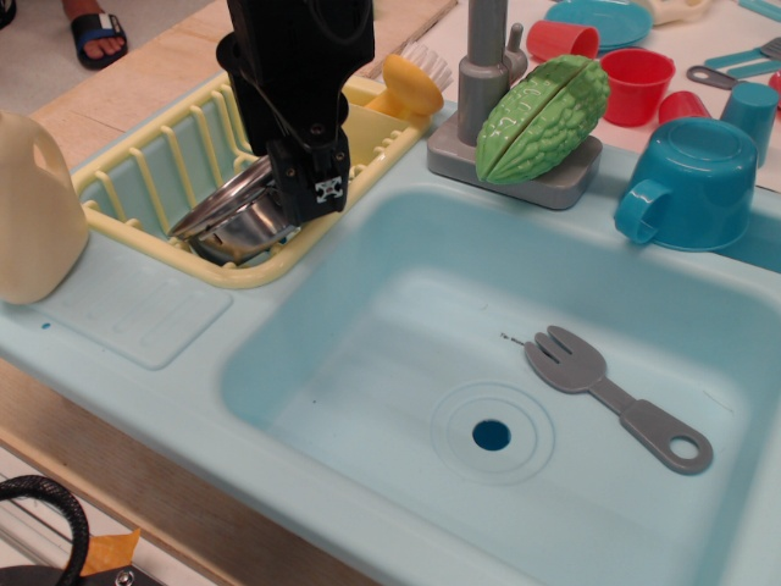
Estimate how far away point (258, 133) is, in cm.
33.4
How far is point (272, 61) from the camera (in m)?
0.265
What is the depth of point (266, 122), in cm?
33.1
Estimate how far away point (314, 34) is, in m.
0.264
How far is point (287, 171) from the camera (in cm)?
27.6
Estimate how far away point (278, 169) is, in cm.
27.8
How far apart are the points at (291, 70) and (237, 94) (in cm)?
5.3
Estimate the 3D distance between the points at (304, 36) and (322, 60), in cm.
1.3
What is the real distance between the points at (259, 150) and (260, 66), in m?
0.080
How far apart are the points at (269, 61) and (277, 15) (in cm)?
1.8
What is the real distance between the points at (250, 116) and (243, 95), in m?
0.012
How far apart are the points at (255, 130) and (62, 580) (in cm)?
19.6
